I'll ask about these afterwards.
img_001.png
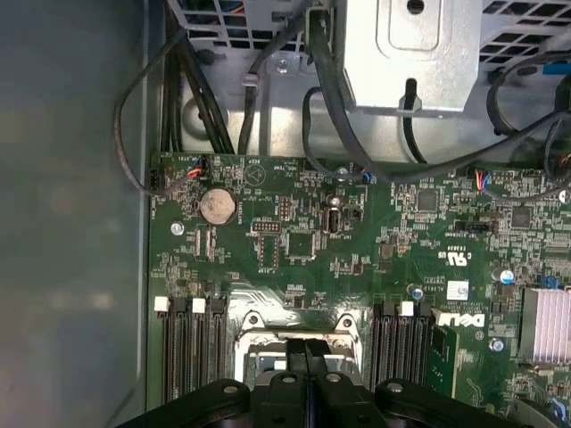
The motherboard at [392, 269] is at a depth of 8.4 in.
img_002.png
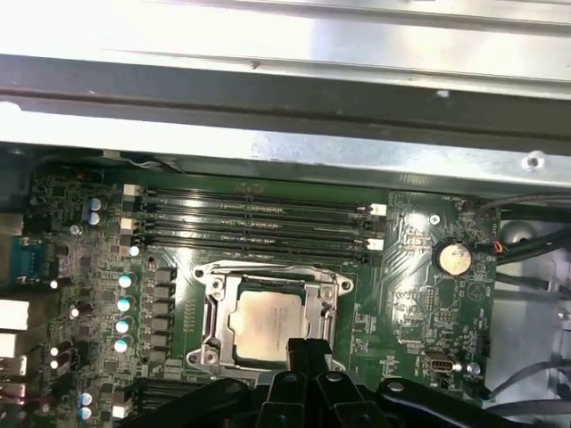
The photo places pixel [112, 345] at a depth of 9.1 in.
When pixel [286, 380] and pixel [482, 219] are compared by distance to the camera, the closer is pixel [286, 380].
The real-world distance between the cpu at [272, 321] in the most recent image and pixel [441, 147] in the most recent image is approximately 6.7 in.
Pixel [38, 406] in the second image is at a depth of 9.1 in.
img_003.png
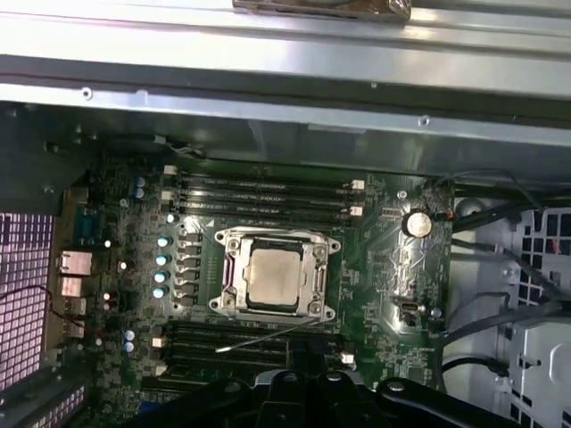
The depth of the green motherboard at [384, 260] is 11.6 in.
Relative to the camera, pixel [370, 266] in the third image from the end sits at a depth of 8.4 in.
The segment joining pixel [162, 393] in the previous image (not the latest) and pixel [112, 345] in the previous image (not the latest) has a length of 1.8 in.
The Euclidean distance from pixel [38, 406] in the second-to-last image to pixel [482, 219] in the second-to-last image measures 12.4 in.
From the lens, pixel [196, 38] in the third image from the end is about 7.8 in away.
